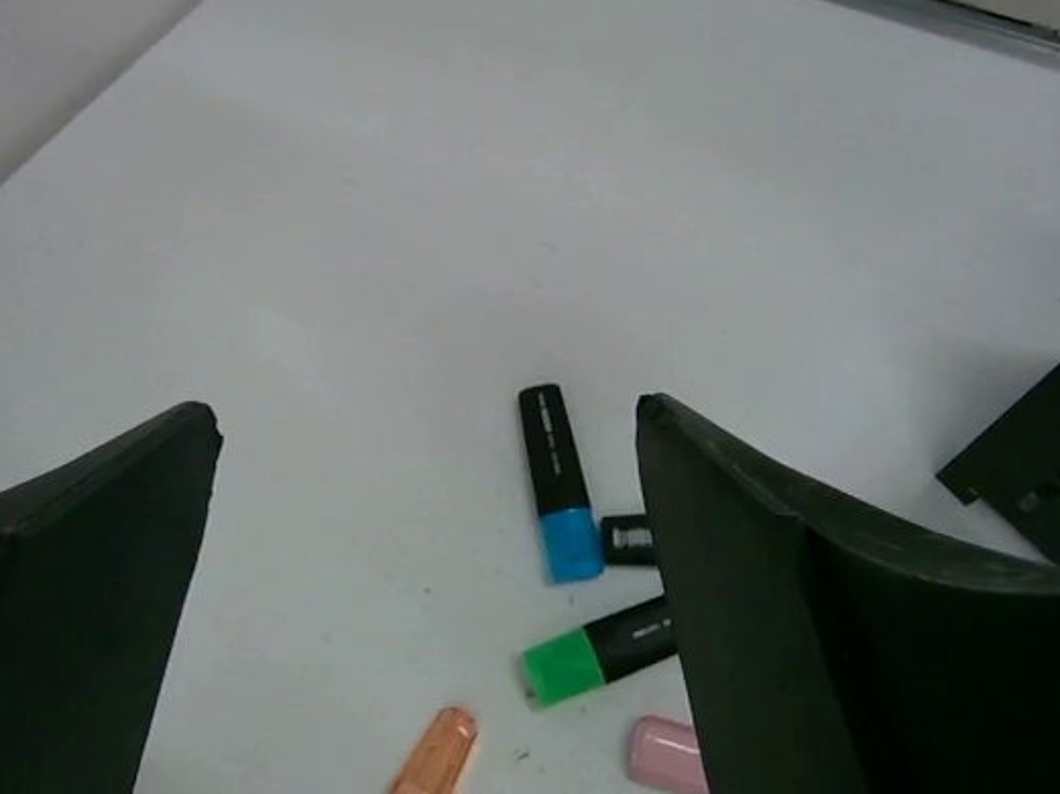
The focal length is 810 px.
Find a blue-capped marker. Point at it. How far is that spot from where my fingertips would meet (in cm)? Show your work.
Where the fingertips would meet: pixel (425, 415), depth: about 14.9 cm
Blue-capped marker: pixel (568, 530), depth: about 39.3 cm
Ahead = object depth - fingertip depth = 39.3 - 14.9 = 24.4 cm
Right of the fingertips: about 6.1 cm
Down from the fingertips: about 8.8 cm
Straight-line distance = sqrt(ahead^2 + right^2 + down^2) = sqrt(24.4^2 + 6.1^2 + 8.8^2) = 26.6 cm
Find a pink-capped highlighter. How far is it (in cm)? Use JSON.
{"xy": [664, 744], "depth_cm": 35.0}
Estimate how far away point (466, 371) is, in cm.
46.3
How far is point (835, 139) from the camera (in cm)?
50.2
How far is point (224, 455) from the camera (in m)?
0.462
